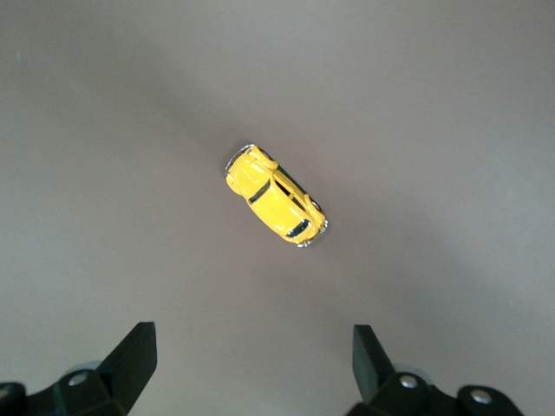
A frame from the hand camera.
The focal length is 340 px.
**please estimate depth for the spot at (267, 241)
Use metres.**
0.355

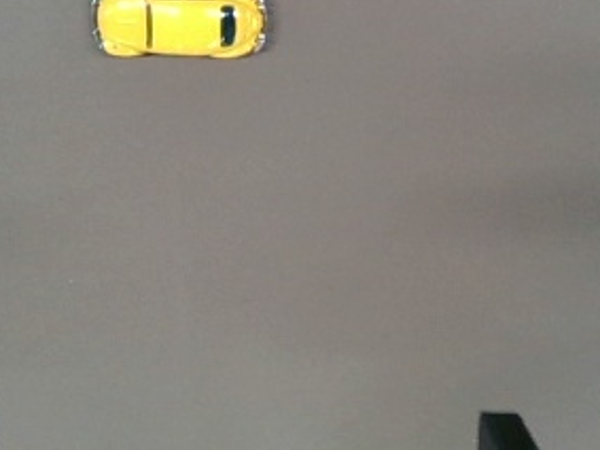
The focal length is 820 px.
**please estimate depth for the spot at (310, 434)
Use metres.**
0.657

